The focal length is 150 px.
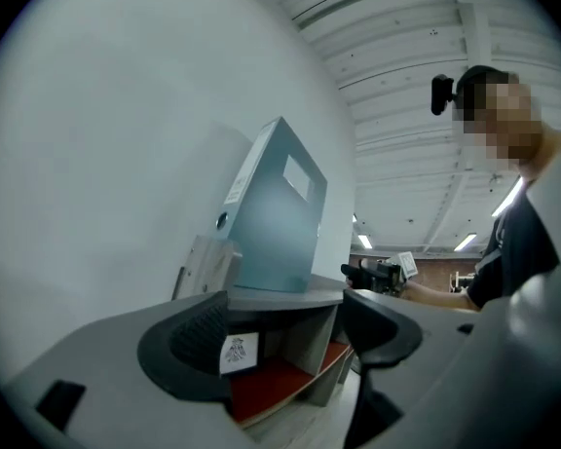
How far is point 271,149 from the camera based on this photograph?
242mm

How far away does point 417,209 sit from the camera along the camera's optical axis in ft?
7.448

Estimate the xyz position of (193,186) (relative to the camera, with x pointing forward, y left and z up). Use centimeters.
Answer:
(24.3, 15.9, 6.8)

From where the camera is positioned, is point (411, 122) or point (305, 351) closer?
point (305, 351)

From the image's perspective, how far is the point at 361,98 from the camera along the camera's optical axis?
104.6cm

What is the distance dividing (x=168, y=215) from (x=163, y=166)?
83 mm

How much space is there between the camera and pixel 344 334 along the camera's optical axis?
510 mm

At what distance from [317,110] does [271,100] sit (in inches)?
14.46

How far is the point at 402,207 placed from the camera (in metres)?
2.396

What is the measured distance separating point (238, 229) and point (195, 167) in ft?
0.523

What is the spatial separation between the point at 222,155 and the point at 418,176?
8.401ft

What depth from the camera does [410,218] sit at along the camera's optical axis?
2607 mm

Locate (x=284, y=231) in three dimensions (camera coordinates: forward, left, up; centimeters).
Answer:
(26.9, -0.8, -1.3)

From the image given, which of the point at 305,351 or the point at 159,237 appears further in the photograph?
the point at 305,351

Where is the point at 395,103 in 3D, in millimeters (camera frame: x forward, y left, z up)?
(938, -1113, 1181)

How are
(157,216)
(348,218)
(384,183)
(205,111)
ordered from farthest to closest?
(384,183)
(348,218)
(205,111)
(157,216)

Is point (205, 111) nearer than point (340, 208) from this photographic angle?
Yes

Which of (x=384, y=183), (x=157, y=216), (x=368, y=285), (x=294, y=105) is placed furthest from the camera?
(x=384, y=183)

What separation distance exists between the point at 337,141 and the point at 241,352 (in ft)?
3.480

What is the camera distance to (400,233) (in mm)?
3370

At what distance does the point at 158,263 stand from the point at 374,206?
131.79 inches

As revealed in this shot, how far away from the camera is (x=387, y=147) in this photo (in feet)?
4.724

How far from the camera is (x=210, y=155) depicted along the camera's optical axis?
0.873 ft
